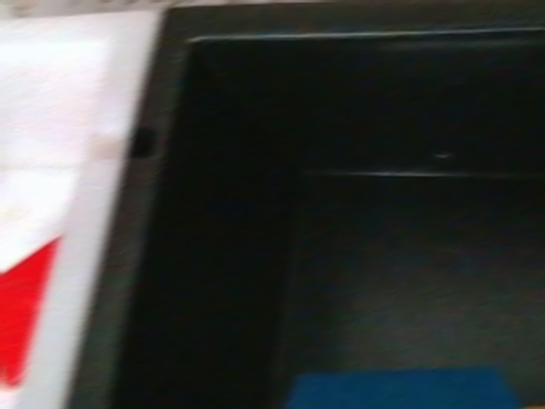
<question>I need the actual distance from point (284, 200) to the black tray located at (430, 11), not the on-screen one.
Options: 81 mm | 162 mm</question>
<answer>81 mm</answer>
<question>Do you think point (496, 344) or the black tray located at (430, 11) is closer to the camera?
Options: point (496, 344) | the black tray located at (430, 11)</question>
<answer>the black tray located at (430, 11)</answer>
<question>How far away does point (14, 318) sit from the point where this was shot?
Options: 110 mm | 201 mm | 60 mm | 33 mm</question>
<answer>201 mm</answer>
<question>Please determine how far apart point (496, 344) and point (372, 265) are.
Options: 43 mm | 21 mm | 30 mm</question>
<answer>43 mm</answer>
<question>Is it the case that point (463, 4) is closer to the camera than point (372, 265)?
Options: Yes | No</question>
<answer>Yes</answer>
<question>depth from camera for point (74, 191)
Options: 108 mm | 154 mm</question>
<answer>154 mm</answer>
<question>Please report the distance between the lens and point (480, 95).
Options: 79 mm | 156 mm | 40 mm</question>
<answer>156 mm</answer>
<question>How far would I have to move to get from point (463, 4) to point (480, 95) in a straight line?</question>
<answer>29 mm</answer>
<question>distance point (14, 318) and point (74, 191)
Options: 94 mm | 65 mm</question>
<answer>65 mm</answer>
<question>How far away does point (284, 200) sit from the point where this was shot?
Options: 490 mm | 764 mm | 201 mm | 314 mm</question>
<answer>201 mm</answer>
